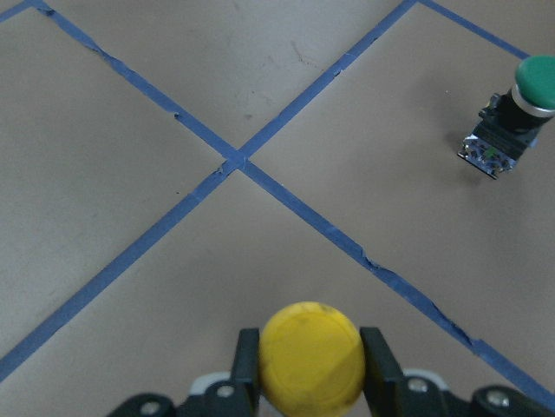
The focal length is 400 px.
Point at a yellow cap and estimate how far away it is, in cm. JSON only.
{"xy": [310, 345], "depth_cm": 13.4}
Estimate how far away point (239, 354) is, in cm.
13.2
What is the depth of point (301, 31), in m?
0.340
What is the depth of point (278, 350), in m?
0.135
